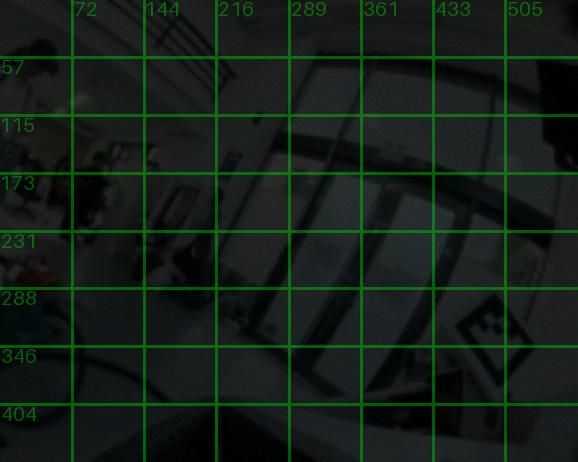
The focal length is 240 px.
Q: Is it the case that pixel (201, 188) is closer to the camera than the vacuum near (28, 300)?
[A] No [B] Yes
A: [A] No
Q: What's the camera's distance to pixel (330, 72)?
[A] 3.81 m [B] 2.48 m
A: [A] 3.81 m
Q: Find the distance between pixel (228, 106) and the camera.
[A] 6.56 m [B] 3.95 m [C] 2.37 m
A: [B] 3.95 m
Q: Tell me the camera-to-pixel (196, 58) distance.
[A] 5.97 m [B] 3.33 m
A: [B] 3.33 m
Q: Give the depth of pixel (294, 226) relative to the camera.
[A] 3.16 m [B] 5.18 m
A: [A] 3.16 m
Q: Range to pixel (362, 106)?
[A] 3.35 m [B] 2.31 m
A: [A] 3.35 m
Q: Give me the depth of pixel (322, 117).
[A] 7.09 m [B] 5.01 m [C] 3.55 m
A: [C] 3.55 m
